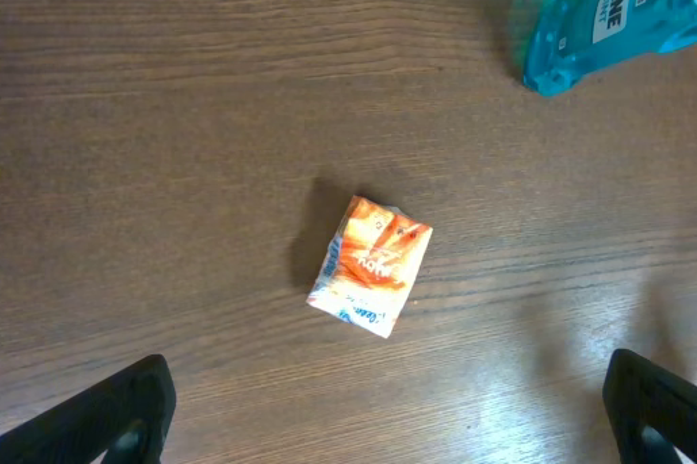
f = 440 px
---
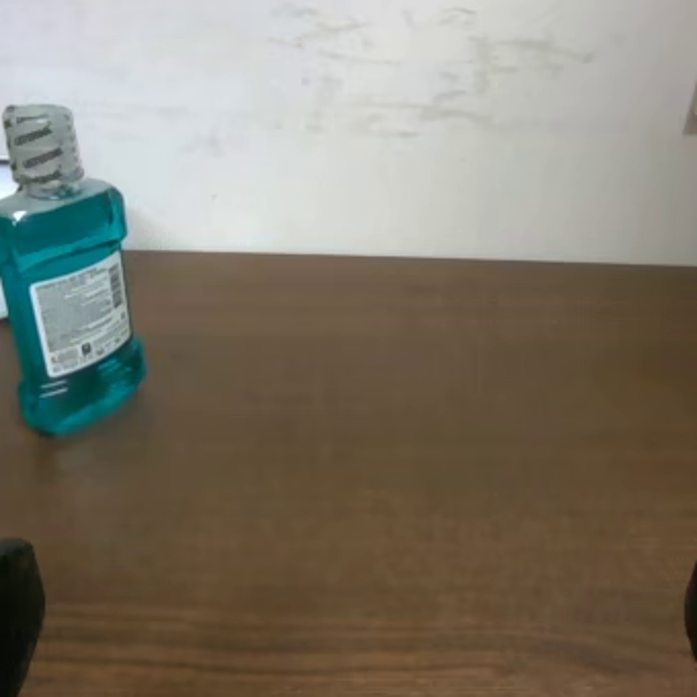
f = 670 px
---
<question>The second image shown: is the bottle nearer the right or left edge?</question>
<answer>left</answer>
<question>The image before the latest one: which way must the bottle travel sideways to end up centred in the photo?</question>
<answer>left</answer>
